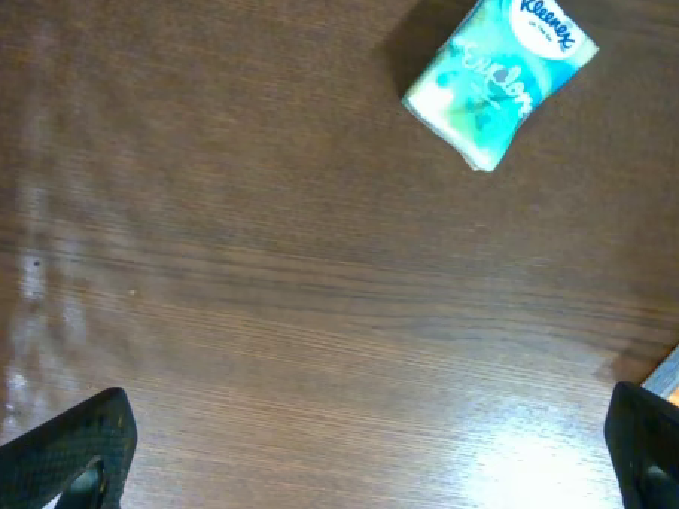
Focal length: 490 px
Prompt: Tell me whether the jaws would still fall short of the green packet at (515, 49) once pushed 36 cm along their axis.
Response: No

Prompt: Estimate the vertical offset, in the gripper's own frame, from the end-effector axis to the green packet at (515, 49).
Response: Up by 5.5 cm

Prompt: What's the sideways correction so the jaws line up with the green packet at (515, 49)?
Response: Right by 6.2 cm

